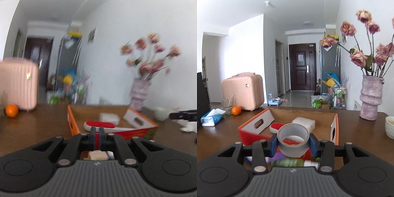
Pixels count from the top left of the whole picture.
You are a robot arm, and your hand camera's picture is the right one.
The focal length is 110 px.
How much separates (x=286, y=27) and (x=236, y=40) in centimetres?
197.3

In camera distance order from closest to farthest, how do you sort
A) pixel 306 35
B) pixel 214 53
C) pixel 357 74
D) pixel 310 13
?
pixel 357 74
pixel 310 13
pixel 214 53
pixel 306 35

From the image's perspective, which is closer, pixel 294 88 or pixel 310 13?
pixel 310 13

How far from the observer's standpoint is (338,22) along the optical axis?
2.425 metres

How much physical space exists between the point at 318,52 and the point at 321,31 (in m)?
0.966

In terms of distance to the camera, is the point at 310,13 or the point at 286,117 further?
the point at 310,13

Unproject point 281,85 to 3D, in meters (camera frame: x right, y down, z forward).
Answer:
(-0.558, -0.504, 4.438)

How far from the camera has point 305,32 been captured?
415.6 cm

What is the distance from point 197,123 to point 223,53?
11.847 ft

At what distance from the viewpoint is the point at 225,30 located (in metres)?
2.689

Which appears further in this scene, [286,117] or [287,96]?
[287,96]

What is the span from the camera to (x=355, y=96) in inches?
59.75

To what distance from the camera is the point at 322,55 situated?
295.1 centimetres

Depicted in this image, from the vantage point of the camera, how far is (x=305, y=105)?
3.255 metres

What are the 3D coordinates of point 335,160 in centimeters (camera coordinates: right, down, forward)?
(11.8, 17.8, 27.7)

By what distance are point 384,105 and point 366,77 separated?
1.163 feet

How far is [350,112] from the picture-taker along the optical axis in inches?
25.34

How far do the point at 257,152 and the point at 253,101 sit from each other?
666mm

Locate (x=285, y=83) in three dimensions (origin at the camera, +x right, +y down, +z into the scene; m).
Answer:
(-0.410, -0.599, 4.530)

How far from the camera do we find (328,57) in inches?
114.83

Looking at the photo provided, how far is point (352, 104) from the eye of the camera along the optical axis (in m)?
1.654

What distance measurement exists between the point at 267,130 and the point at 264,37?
3032 mm

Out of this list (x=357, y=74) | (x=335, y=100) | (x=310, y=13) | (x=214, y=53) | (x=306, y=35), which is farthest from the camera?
(x=306, y=35)
